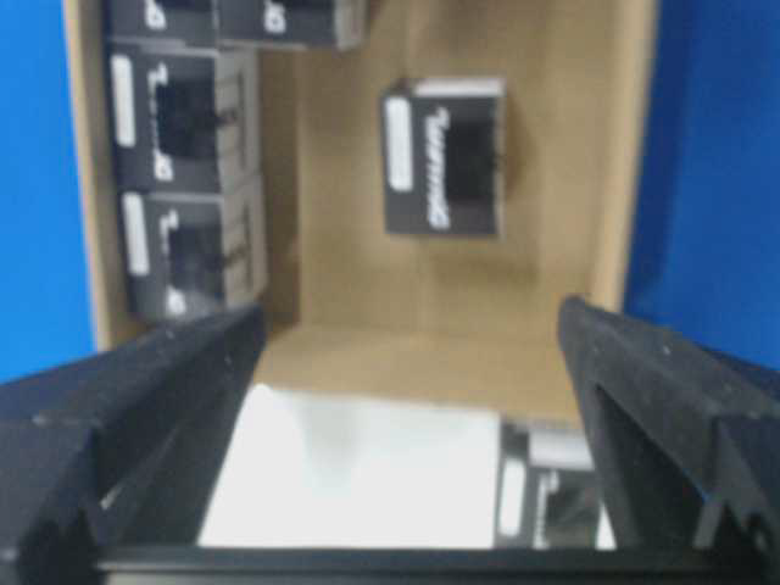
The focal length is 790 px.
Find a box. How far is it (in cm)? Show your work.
Location: (443, 124)
Endpoints: (383, 157), (501, 157)
Size in pixels = 501 − 383 = 118 px
Actual size ≈ 4.7 cm
Depth = focal length × actual size ÷ size in pixels = 790 × 4.7 ÷ 118 = 31.5 cm
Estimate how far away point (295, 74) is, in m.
0.370
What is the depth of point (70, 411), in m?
0.094
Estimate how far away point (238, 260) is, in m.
0.361
